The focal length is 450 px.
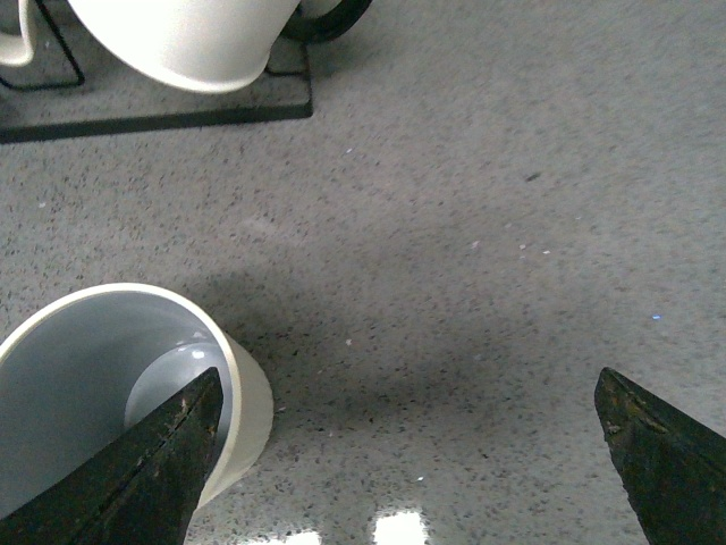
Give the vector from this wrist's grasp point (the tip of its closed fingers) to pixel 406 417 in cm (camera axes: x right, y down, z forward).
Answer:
(1.4, 4.8, 12.9)

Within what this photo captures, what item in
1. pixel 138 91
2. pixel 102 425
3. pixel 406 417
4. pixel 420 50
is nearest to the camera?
pixel 102 425

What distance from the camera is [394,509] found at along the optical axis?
0.216 m

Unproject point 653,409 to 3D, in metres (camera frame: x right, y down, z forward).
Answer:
(0.054, 0.024, 0.083)

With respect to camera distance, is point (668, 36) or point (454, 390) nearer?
point (454, 390)

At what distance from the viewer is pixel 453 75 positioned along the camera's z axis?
302 millimetres

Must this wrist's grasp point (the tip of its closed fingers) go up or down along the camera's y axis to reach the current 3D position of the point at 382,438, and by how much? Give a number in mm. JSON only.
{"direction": "down", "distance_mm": 58}

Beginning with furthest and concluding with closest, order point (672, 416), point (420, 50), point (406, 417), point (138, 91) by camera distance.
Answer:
1. point (420, 50)
2. point (138, 91)
3. point (406, 417)
4. point (672, 416)

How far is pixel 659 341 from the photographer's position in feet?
0.819

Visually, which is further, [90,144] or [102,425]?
[90,144]

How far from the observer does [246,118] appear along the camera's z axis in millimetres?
276

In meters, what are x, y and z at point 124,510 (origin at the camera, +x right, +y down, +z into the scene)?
(-0.035, 0.034, 0.066)

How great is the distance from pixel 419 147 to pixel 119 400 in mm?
217

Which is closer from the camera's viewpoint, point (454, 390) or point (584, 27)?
point (454, 390)

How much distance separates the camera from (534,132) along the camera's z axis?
29.0cm

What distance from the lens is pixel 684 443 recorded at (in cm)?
7.5

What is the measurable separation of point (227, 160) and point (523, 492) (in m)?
0.244

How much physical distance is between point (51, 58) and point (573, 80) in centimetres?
33.9

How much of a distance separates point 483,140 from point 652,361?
0.162 metres

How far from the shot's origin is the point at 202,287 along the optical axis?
0.245 m

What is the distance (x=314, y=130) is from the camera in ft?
0.924

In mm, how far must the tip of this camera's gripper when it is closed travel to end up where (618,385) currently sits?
45

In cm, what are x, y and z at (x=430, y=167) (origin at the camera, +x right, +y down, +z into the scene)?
(4.1, -6.8, 27.7)

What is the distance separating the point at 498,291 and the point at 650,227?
0.107m

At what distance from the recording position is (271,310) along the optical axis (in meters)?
0.243

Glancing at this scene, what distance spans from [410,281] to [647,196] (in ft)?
0.530

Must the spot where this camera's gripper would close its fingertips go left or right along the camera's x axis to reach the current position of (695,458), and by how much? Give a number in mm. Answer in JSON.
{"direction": "right", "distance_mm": 46}
